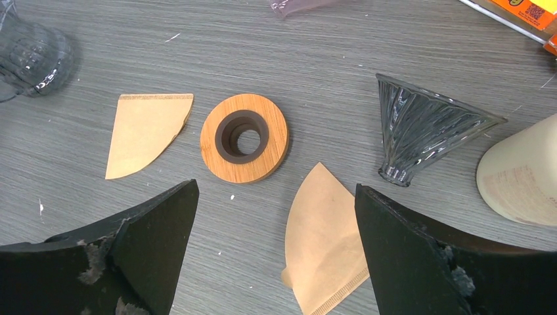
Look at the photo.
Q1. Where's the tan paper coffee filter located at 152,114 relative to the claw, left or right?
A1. left

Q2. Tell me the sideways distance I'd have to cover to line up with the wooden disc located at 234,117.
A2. left 0.047 m

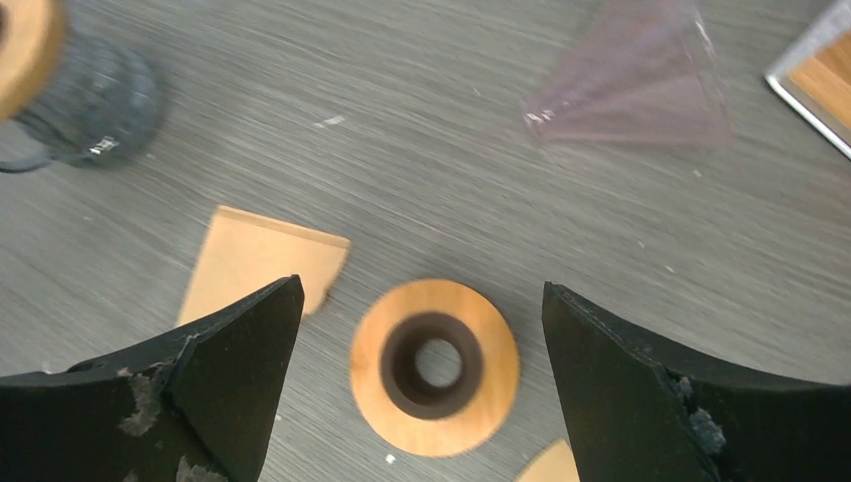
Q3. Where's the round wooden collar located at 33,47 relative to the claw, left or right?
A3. left

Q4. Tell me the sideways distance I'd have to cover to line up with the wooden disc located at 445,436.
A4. right 0.013 m

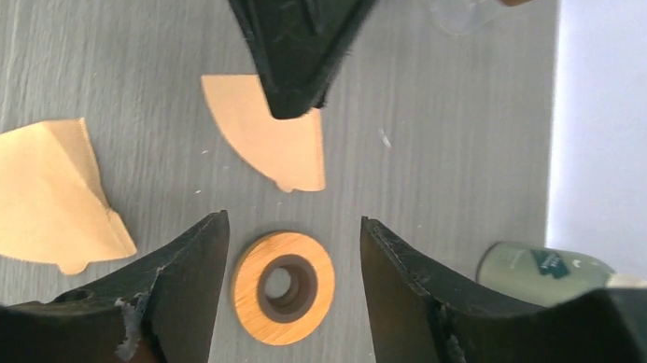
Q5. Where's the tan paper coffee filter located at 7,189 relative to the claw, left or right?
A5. left

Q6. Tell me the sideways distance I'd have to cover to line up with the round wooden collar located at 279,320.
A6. left 0.015 m

